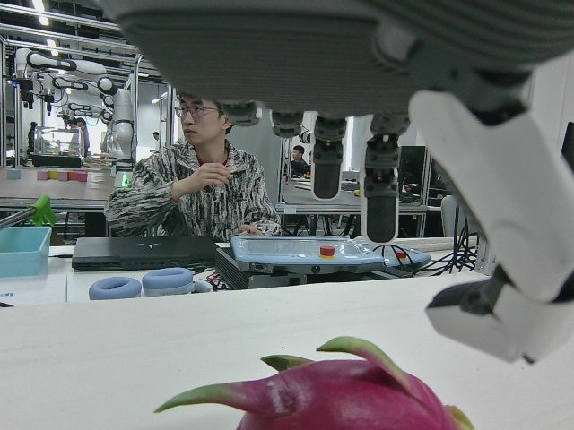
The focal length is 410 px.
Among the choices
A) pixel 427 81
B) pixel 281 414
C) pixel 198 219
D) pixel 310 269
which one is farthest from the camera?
pixel 198 219

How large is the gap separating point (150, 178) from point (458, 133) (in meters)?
1.305

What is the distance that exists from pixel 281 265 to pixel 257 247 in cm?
10.1

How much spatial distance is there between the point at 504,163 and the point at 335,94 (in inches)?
1.46

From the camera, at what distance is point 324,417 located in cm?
18.6

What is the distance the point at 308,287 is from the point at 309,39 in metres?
0.600

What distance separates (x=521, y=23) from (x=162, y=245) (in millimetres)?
1102

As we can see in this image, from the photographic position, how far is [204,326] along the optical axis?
0.488 m

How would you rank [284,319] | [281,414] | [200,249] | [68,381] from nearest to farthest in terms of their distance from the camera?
1. [281,414]
2. [68,381]
3. [284,319]
4. [200,249]

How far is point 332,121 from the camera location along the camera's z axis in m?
0.196

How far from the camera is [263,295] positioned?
60.6 cm

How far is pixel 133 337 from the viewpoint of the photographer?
1.468 ft

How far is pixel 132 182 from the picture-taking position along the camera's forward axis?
52.23 inches

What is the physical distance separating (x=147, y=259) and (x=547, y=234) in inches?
38.50

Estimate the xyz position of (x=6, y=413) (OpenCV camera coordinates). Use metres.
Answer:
(-0.213, 0.152, 0.312)

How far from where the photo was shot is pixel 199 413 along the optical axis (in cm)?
32.9

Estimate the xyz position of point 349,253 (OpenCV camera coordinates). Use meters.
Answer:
(0.123, 0.083, 0.840)

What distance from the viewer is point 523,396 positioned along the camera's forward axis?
385 mm

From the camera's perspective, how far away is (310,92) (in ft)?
0.297

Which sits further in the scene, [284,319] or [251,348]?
[284,319]

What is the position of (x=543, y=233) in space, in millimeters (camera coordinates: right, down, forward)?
(49, 4, 79)

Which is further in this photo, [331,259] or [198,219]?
[198,219]

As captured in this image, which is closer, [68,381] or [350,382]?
[350,382]
